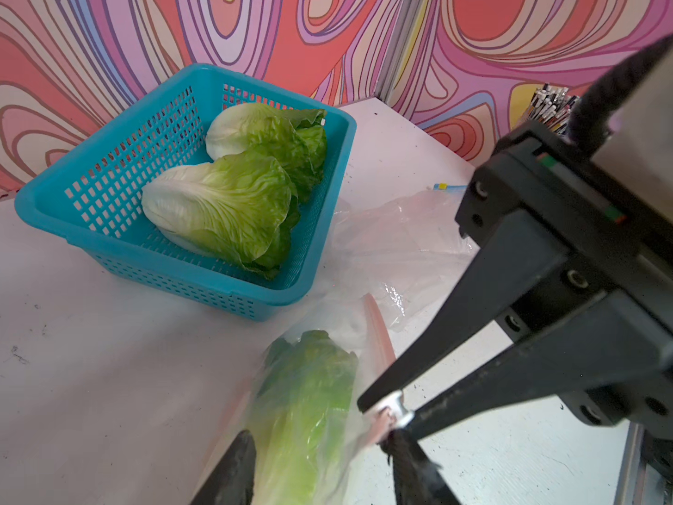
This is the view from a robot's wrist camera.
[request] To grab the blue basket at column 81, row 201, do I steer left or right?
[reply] left
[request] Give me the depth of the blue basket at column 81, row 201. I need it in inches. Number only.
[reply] 12.3
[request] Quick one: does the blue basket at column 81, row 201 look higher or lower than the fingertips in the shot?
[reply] higher
